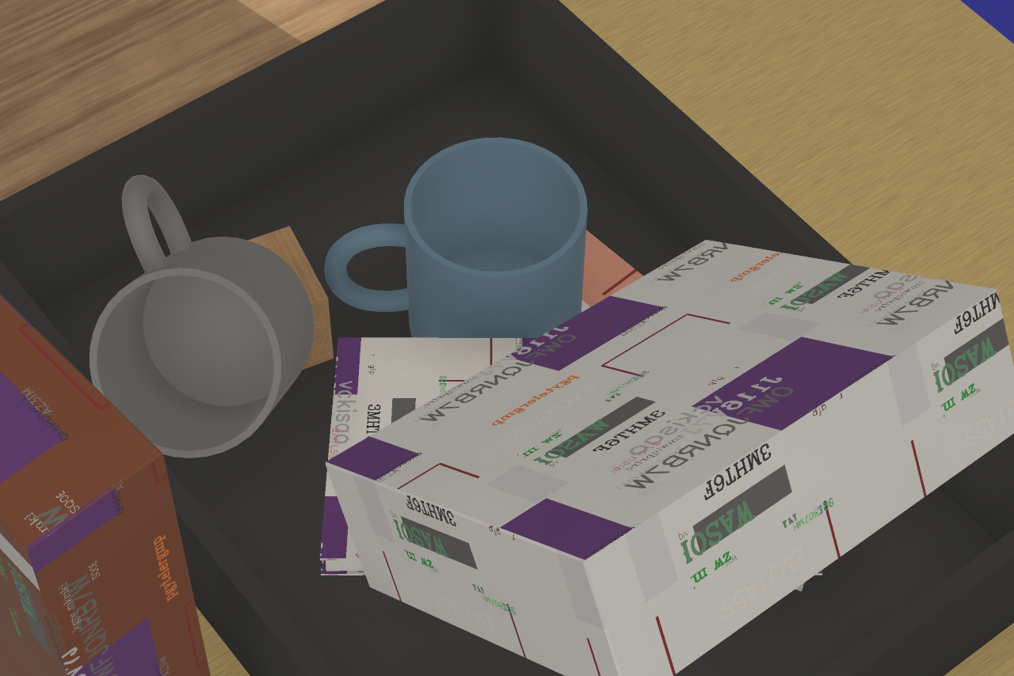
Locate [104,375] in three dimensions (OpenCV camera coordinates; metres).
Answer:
(-0.162, 0.015, 0.863)

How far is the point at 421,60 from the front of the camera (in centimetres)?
105.3

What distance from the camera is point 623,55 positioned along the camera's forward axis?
1102mm

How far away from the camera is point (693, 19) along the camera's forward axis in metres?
1.119

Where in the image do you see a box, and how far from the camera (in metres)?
(678,455), 0.729 metres

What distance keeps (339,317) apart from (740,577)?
326 mm

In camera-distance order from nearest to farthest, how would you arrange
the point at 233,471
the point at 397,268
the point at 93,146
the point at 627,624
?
the point at 627,624 < the point at 233,471 < the point at 397,268 < the point at 93,146

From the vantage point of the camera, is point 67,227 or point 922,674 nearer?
point 922,674

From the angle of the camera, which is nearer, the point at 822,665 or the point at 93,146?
the point at 822,665

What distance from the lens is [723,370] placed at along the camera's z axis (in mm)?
780

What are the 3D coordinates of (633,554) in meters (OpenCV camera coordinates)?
(0.041, 0.070, 0.692)

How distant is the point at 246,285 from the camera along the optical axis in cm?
85.1

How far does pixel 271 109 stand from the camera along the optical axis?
39.52 inches

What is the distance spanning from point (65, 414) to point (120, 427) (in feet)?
0.063

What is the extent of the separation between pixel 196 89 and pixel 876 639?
122.2 centimetres

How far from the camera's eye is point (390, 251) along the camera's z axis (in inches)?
40.08

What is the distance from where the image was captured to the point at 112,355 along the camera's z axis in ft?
2.874

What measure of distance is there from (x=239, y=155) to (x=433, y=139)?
104 mm
